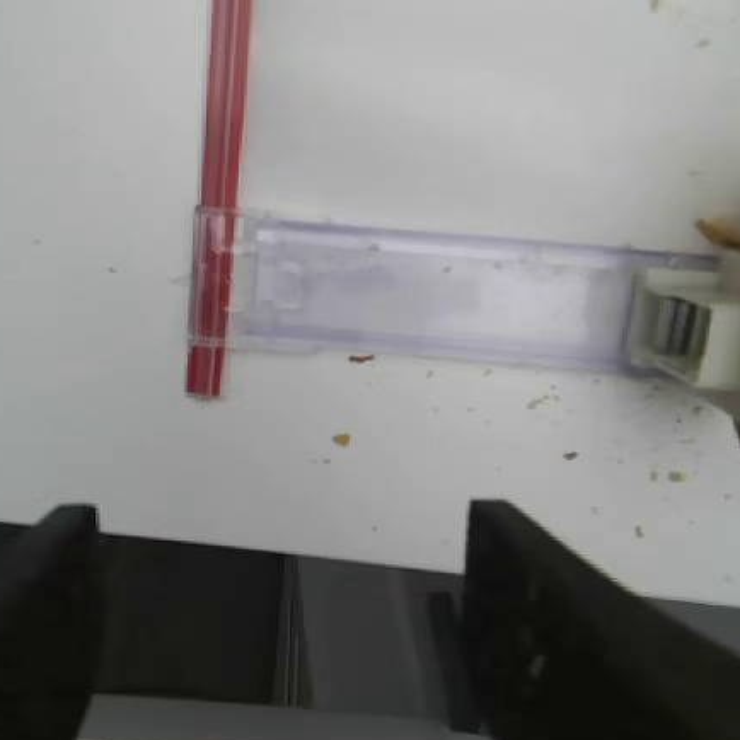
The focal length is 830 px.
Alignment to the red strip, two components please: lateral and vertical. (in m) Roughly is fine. 0.01 left and 0.07 up
